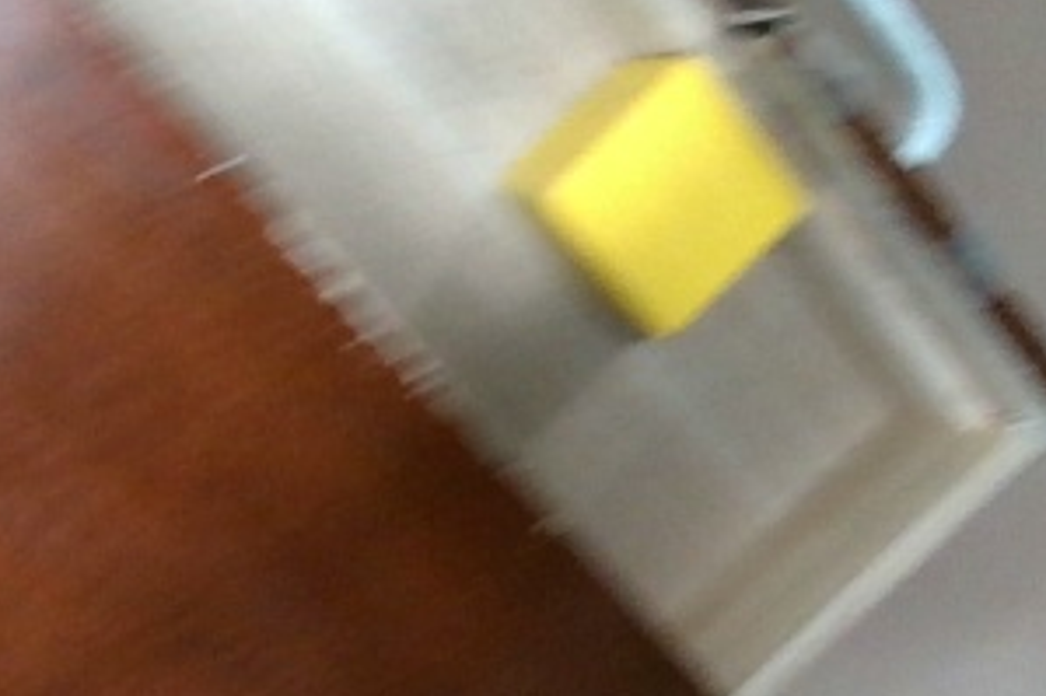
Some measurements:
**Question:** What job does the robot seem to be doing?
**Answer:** Unclear, perhaps moving a yellow block

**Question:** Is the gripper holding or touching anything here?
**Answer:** I can't tell, because no gripper fingers can be clearly made out in this blurry photo.

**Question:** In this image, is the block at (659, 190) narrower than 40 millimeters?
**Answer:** no

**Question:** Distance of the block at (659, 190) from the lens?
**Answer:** 336 millimeters

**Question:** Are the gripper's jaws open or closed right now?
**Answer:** The jaws can't be clearly seen in this photo, so I can't say whether they are open or closed.

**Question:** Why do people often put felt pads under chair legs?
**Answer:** Felt pads help keep the chair legs from scratching the floor.

